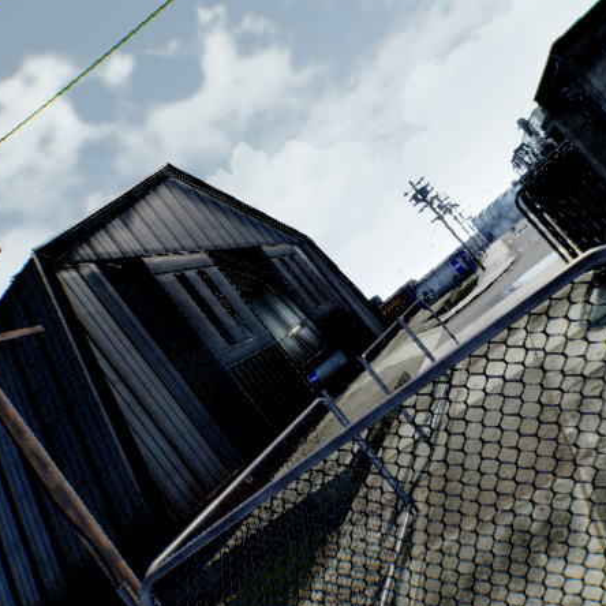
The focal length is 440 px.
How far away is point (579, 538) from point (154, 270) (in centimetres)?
1857

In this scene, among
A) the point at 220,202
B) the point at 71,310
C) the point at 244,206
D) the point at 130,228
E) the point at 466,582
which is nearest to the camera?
the point at 466,582

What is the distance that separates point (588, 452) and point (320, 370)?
31.8 metres

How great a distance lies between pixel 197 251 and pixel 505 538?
20695 mm

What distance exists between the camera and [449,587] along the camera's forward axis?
4271 millimetres

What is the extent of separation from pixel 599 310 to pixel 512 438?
3.60m

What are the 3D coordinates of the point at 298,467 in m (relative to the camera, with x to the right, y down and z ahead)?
(-0.02, 0.89, 2.40)

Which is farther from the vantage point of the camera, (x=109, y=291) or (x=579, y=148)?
(x=109, y=291)

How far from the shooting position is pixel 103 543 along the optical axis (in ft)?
18.3

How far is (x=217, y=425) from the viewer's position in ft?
54.3

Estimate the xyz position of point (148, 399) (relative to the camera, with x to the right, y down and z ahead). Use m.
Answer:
(-5.04, 3.18, 15.21)

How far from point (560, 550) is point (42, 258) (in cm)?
1669

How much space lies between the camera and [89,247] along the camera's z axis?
18.0 metres

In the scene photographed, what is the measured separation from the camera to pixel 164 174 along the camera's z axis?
26344 millimetres

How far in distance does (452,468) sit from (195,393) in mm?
11790

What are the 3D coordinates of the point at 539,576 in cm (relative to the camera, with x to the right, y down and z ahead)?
(199, 229, 350)

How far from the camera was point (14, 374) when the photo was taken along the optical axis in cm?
1605

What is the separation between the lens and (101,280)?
17.3 metres

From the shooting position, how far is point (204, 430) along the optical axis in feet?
52.3

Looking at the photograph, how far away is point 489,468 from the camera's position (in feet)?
18.7

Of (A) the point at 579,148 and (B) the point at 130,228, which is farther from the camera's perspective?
(B) the point at 130,228

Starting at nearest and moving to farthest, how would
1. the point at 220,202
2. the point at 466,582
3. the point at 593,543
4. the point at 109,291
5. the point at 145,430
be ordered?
the point at 593,543, the point at 466,582, the point at 145,430, the point at 109,291, the point at 220,202

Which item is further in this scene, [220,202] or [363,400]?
[220,202]
